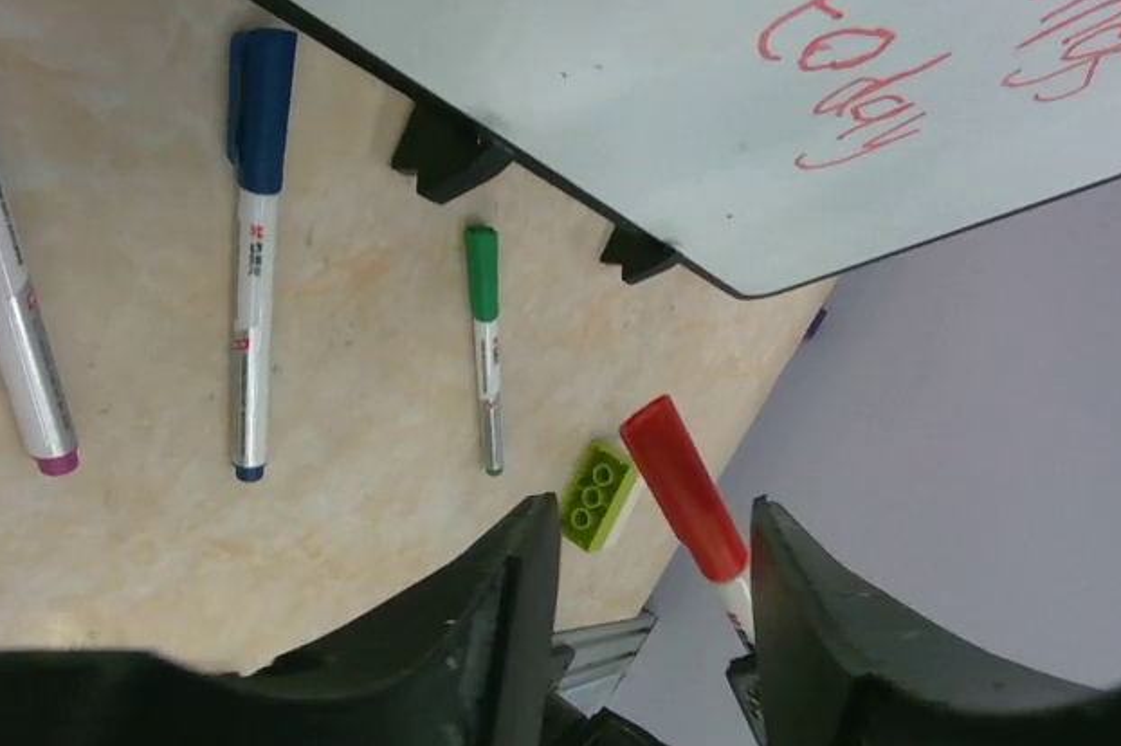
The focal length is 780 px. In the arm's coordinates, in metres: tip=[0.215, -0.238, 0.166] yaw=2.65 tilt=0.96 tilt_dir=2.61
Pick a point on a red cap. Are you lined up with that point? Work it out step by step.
Red cap: at (658, 440)
Spot straight below the gripper: (171, 229)
Gap right in the image ~ 0.011 m
Gap up in the image ~ 0.008 m (as if seen from straight overhead; perspective puts the point's pixel below the landing spot)
Image right, in the arm's axes = (cos(yaw), sin(yaw)) = (cos(2.65), sin(2.65)) = (-0.882, 0.472)
Image up, in the arm's axes = (-sin(yaw), cos(yaw)) = (-0.472, -0.882)
Move = gap right * image right + gap up * image up = 0.011 * (-0.882, 0.472) + 0.008 * (-0.472, -0.882) = (-0.013, -0.002) m
Goal = tip + move = (0.215, -0.238) + (-0.013, -0.002) = (0.202, -0.240) m
Distance to move = sqrt((-0.013)**2 + (-0.002)**2) = 0.013 m
Lined up (within 0.02 m)? 0.013 < 0.02, so yes
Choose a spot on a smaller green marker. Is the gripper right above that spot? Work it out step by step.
Smaller green marker: at (478, 236)
Spot straight below the gripper: (171, 229)
Gap right in the image ~ 0.094 m
Gap up in the image ~ -0.060 m
Image right, in the arm's axes = (cos(yaw), sin(yaw)) = (cos(2.65), sin(2.65)) = (-0.882, 0.472)
Image up, in the arm's axes = (-sin(yaw), cos(yaw)) = (-0.472, -0.882)
Move = gap right * image right + gap up * image up = 0.094 * (-0.882, 0.472) + (-0.060) * (-0.472, -0.882) = (-0.055, 0.097) m
Goal = tip + move = (0.215, -0.238) + (-0.055, 0.097) = (0.160, -0.141) m
Distance to move = sqrt((-0.055)**2 + 0.097**2) = 0.112 m
Lined up (within 0.02 m)? 0.112 >= 0.02, so no
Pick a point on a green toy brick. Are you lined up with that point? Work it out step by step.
Green toy brick: at (604, 485)
Spot straight below the gripper: (171, 229)
Gap right in the image ~ 0.144 m
Gap up in the image ~ -0.284 m
Image right, in the arm's axes = (cos(yaw), sin(yaw)) = (cos(2.65), sin(2.65)) = (-0.882, 0.472)
Image up, in the arm's axes = (-sin(yaw), cos(yaw)) = (-0.472, -0.882)
Move = gap right * image right + gap up * image up = 0.144 * (-0.882, 0.472) + (-0.284) * (-0.472, -0.882) = (0.007, 0.318) m
Goal = tip + move = (0.215, -0.238) + (0.007, 0.318) = (0.222, 0.080) m
Distance to move = sqrt(0.007**2 + 0.318**2) = 0.318 m
Lined up (within 0.02 m)? 0.318 >= 0.02, so no
